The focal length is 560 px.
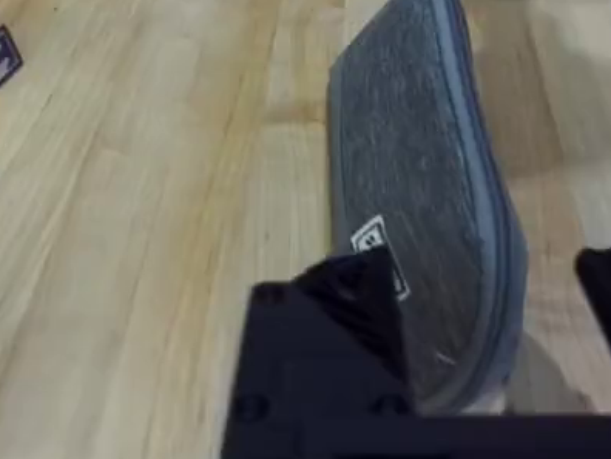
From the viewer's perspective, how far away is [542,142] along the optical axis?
1.085 ft

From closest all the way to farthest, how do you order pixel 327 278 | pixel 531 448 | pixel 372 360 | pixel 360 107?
pixel 531 448 → pixel 372 360 → pixel 327 278 → pixel 360 107

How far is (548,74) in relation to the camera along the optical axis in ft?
1.198

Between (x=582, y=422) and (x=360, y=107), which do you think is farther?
(x=360, y=107)

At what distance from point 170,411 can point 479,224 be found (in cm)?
15.0

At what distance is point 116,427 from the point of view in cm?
24.0

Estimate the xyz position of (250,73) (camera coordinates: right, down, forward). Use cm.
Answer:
(-3.4, -9.9, 35.9)

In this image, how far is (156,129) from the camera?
1.088 ft

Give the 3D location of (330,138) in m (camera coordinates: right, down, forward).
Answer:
(0.015, -0.052, 0.317)

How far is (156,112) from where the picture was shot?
0.339 m

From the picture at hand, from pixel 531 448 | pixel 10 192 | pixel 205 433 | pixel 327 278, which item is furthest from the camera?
pixel 10 192

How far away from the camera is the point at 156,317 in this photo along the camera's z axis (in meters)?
0.267

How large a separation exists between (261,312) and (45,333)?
169 millimetres

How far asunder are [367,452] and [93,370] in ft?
0.627

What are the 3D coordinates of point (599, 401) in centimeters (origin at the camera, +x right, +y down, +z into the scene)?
(13.2, 7.7, 24.4)

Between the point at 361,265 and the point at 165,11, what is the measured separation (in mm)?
306

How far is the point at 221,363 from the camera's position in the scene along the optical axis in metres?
0.255

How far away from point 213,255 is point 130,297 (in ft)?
0.140

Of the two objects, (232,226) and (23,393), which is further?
(232,226)

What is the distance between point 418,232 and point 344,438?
12.1cm

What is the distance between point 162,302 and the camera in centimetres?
27.1

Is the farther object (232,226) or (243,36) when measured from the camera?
(243,36)

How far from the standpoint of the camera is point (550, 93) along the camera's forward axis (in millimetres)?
355
